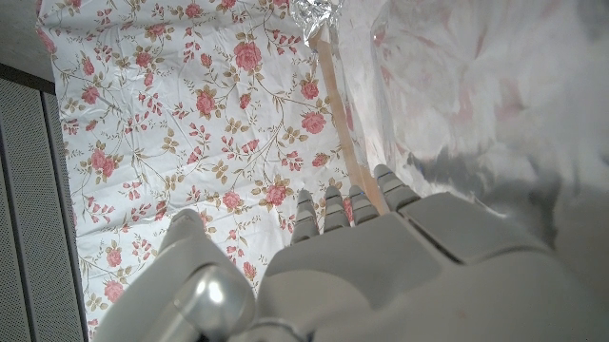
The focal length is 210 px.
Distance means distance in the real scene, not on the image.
the spot at <487, 138> distance from the spot at <383, 123> = 10.8 cm
closer one (the spot at <108, 197>, the spot at <487, 138>) = the spot at <487, 138>
the spot at <55, 158> vs the spot at <426, 44> depth delta = 110.2 cm
depth at the spot at <285, 52> = 61.4 cm
the spot at <383, 123> vs the spot at <462, 137> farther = the spot at <383, 123>
3D distance between the spot at <462, 137> and the spot at <285, 52> = 60.5 cm
